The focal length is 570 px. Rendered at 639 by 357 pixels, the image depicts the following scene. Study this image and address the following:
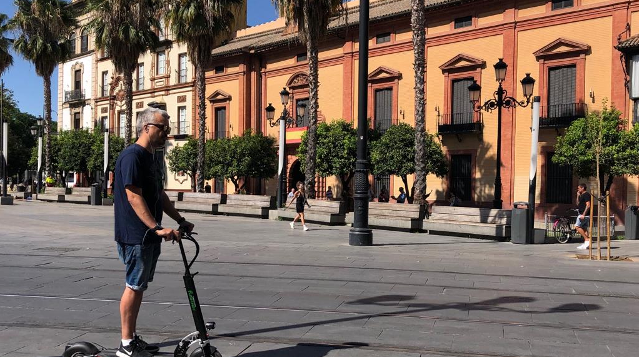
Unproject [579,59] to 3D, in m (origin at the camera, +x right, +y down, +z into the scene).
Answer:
(10.54, -4.81, 22.70)

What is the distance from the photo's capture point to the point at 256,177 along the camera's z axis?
109 ft

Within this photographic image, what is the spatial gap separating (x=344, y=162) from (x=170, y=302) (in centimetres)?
2073

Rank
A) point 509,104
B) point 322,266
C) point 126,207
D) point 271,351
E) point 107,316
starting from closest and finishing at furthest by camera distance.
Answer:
1. point 126,207
2. point 271,351
3. point 107,316
4. point 322,266
5. point 509,104

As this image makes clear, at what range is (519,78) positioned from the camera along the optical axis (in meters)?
24.4

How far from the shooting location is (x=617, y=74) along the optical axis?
2165cm

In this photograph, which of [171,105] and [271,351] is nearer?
[271,351]

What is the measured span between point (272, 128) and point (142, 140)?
3117 centimetres

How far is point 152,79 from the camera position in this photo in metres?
42.7

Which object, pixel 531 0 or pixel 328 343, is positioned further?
pixel 531 0

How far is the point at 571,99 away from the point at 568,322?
19468 millimetres

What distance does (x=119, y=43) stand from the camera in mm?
31148

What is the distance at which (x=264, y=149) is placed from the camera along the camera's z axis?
109 ft

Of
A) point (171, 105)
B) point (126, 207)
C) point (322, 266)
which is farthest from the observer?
point (171, 105)

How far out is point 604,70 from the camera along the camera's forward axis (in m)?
22.1

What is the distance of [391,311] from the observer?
6.22 meters

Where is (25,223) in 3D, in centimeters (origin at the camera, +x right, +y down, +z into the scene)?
(-915, 140, 1813)

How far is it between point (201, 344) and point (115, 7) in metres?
30.6

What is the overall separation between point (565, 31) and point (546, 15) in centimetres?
106

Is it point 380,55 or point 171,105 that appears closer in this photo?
point 380,55

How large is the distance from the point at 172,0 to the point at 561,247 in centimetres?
2248

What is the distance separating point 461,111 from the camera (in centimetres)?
2633

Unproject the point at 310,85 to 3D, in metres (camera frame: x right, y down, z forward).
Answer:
(-0.38, -3.93, 24.19)
